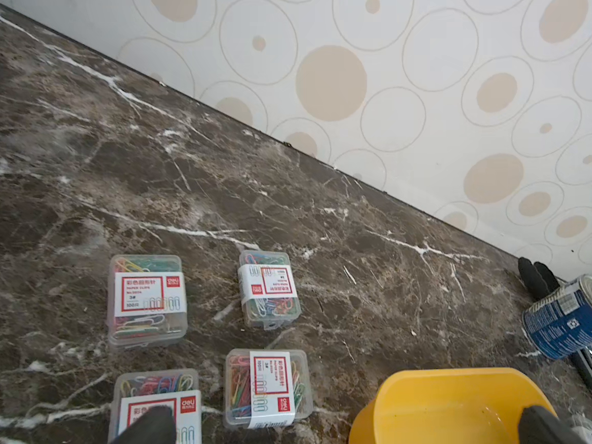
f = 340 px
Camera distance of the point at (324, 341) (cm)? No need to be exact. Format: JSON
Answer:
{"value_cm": 35}
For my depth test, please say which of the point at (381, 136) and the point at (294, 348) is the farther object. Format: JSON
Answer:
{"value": "point at (381, 136)"}
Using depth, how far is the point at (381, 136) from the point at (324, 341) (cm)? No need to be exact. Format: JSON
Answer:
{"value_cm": 34}
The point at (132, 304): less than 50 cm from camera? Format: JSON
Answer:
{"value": true}
